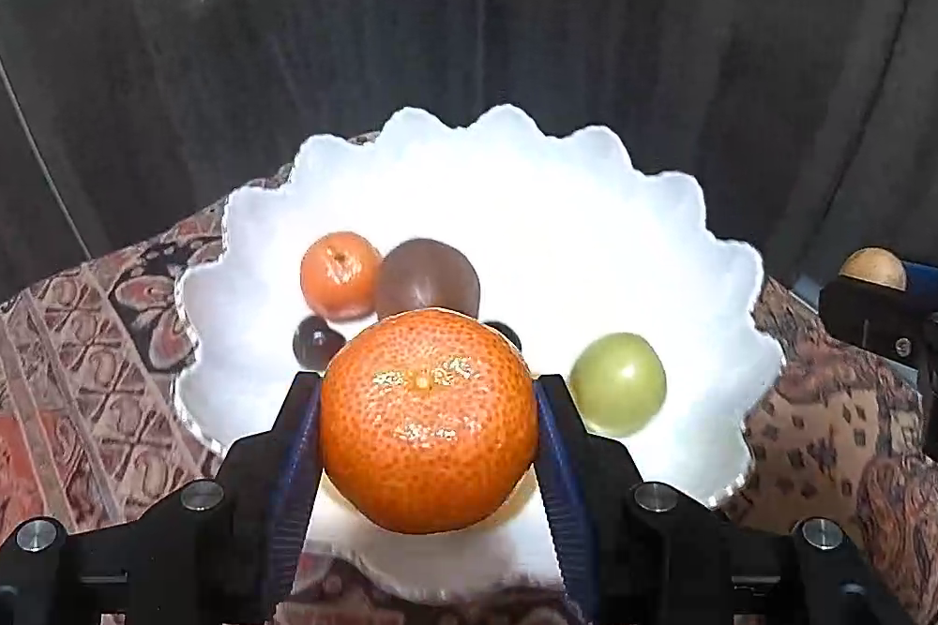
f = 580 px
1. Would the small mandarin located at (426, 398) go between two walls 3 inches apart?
yep
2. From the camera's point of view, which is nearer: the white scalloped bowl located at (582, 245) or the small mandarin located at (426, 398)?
The small mandarin.
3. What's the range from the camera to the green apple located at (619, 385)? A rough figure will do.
Around 9 inches.
